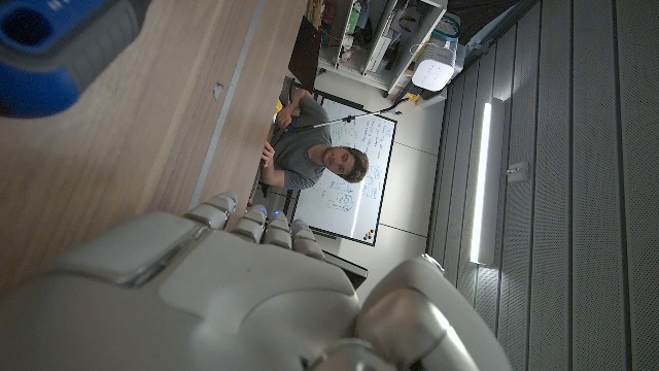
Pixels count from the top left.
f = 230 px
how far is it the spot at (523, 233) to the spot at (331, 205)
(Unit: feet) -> 4.5
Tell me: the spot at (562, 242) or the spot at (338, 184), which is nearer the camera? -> spot at (562, 242)
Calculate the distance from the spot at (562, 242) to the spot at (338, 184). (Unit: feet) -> 4.8
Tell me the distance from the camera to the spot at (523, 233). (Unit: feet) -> 4.9
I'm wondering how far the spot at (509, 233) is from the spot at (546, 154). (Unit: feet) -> 1.7
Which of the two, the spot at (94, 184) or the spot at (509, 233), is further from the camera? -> spot at (509, 233)
